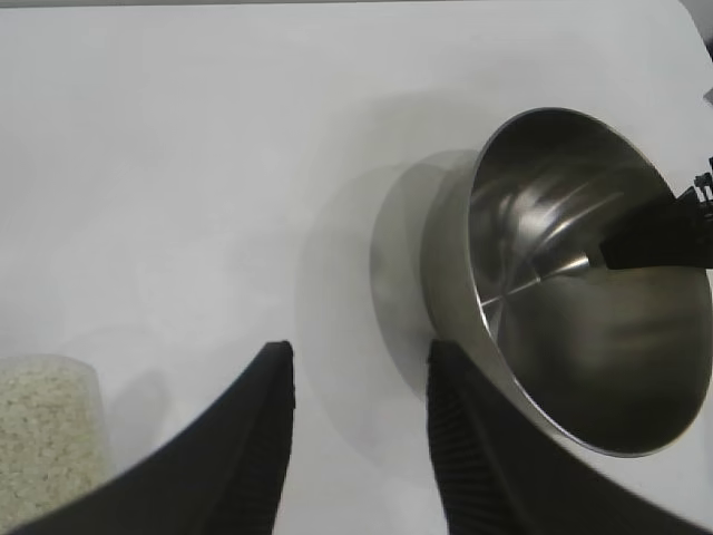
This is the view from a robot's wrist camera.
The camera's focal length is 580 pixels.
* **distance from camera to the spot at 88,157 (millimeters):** 313
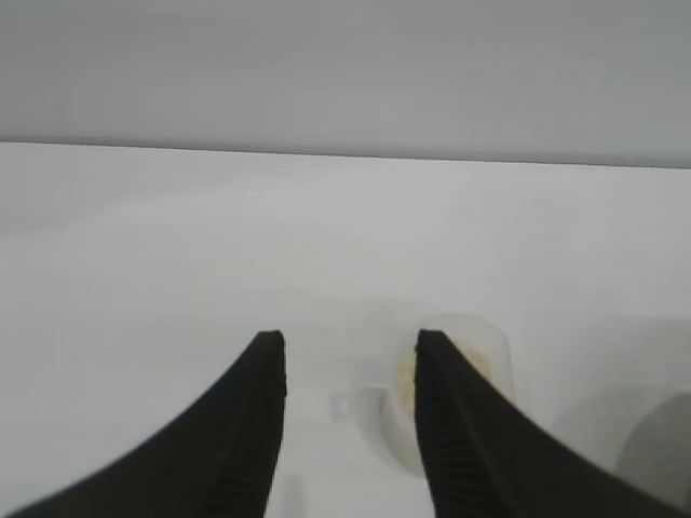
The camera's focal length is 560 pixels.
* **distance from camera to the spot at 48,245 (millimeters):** 362
